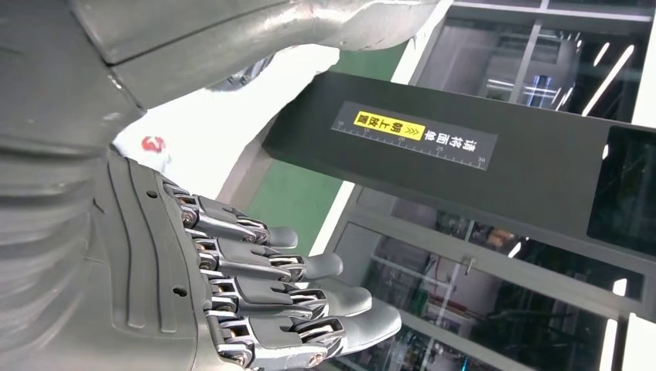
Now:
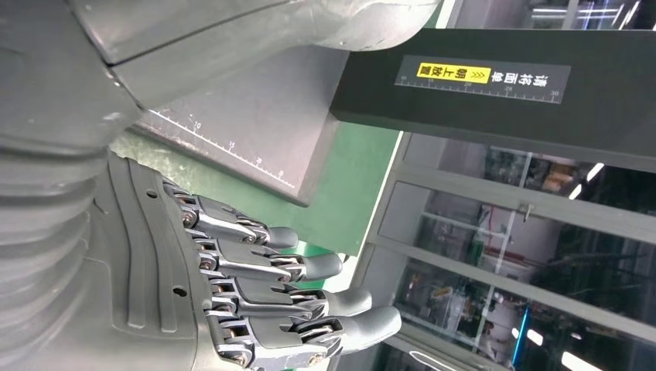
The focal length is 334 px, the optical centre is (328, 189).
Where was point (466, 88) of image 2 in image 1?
[399, 142]
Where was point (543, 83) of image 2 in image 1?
[472, 148]
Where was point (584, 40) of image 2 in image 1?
[511, 113]
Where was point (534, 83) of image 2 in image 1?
[463, 147]
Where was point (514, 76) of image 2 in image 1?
[446, 137]
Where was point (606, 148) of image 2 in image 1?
[525, 220]
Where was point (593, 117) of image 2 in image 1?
[515, 188]
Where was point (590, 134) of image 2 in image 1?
[511, 204]
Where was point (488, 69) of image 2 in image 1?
[422, 127]
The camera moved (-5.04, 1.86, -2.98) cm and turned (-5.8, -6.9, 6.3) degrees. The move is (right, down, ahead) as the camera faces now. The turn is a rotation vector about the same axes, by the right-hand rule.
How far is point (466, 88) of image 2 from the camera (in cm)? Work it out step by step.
Same point in image 1: (399, 142)
Lens distortion: small
Corrected for the turn = (399, 142) rotated by (5.8, 6.9, -6.3) degrees = (436, 94)
Parallax in x = 436 - 466 = -30 px
Pixels from centre = 436 - 328 = 108 px
Depth = (focal length * move right - pixels from centre * move ahead) / parallax = (334 * (-5.04) - 108 * (-2.98)) / (-30) = (-1683.36 - (-321.84)) / (-30) = -1361.52 / (-30) = 45.4 cm
